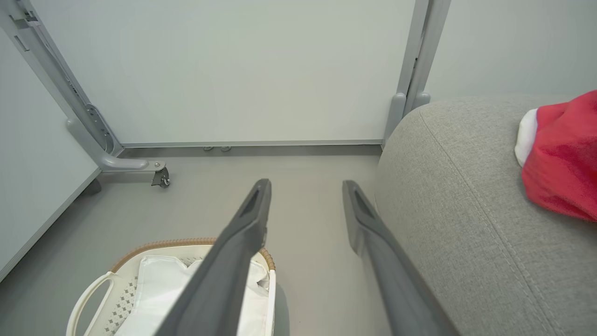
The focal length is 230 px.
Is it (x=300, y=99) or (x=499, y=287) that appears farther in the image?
(x=300, y=99)

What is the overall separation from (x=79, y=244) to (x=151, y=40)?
589 mm

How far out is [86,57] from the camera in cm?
62.1

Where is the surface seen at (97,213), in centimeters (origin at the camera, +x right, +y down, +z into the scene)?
(-62.1, 14.4, 69.0)

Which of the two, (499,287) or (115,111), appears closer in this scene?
(499,287)

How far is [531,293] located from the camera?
17.3 centimetres

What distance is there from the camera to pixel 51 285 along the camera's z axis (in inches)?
20.58

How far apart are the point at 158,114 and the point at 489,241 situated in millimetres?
854

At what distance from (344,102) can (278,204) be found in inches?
14.10

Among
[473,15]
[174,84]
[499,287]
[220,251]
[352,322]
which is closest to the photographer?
[220,251]

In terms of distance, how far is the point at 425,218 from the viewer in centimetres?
29.2

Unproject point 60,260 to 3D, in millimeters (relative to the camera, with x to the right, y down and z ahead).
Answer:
(-628, 246, 575)

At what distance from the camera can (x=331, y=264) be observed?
1.732 feet

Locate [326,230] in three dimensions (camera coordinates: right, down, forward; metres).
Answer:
(0.074, 0.166, 0.596)

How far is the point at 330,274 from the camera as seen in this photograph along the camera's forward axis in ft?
1.679

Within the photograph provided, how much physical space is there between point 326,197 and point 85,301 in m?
0.549

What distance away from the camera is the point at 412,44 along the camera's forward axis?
0.572 m

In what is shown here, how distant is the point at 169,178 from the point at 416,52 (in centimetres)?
84.6

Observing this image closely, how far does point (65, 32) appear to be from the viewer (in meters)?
0.576

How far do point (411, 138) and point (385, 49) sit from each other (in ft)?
1.079

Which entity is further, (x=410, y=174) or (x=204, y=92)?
(x=204, y=92)

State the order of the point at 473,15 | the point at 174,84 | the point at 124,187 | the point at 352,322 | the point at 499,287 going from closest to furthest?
the point at 499,287 → the point at 352,322 → the point at 473,15 → the point at 174,84 → the point at 124,187

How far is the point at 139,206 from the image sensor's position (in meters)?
0.697
